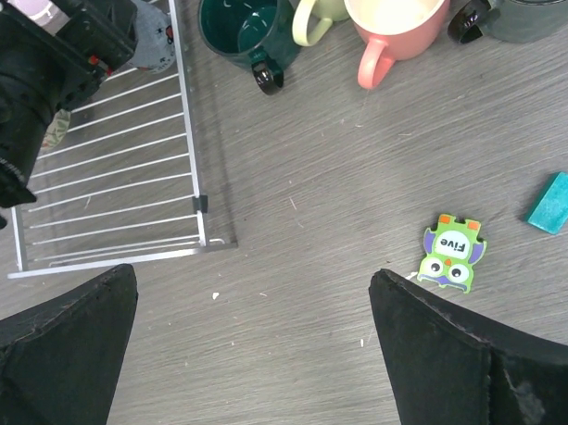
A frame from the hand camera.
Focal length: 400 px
If the camera image were flipped horizontally, on which side of the dark grey mug located at <517, 20> would the dark teal mug located at <244, 25> appear, right or left?

right

If the dark teal mug located at <244, 25> is dragged toward the dark grey mug located at <517, 20>, which side of the dark teal mug located at <244, 25> trails, left or right?

left

